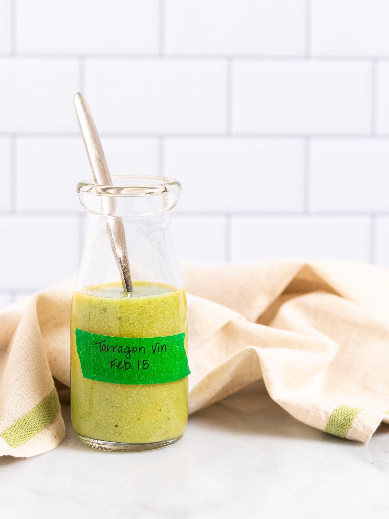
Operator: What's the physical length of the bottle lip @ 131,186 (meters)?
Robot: 0.054 m.
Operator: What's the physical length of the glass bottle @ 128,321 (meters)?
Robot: 0.142 m.
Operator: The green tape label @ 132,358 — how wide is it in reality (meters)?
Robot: 0.023 m.
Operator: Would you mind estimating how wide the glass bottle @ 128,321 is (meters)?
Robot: 0.059 m.
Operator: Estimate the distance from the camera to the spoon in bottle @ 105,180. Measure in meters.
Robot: 0.501 m.
